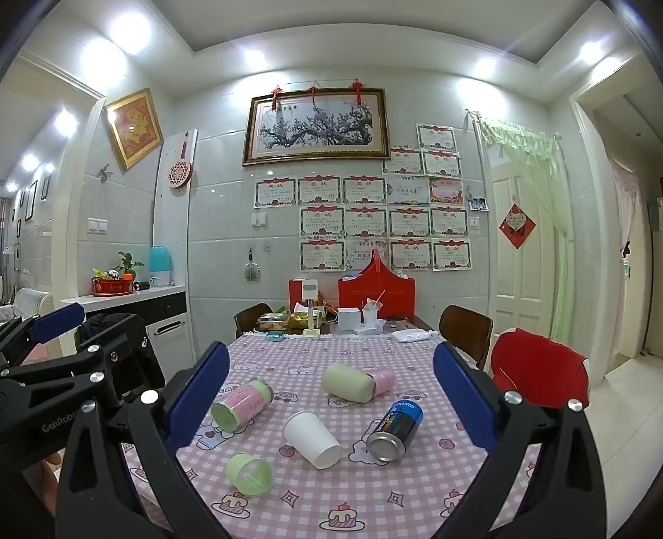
Camera distance of the pale green cup at 348,382?
(1) 0.75 metres
(2) 1.11 metres
(3) 0.51 metres
(4) 1.63 metres
Answer: (3)
Camera distance of the small green cup at 249,474?
(1) 1.98 metres
(2) 0.99 metres
(3) 0.50 metres
(4) 0.25 metres
Answer: (4)
Camera distance of the red cover at 538,373?
(1) 0.23 metres
(2) 0.05 metres
(3) 0.51 metres
(4) 0.11 metres
Answer: (3)
Camera distance of the spot at pixel 298,82?
(1) 0.65 metres
(2) 1.00 metres
(3) 0.43 metres
(4) 1.52 metres
Answer: (4)
Camera distance of the spot at pixel 520,256?
(1) 1.92 metres
(2) 3.11 metres
(3) 0.73 metres
(4) 1.19 metres
Answer: (1)
Camera distance of the blue can at 395,430?
(1) 0.46 metres
(2) 0.65 metres
(3) 0.32 metres
Answer: (3)
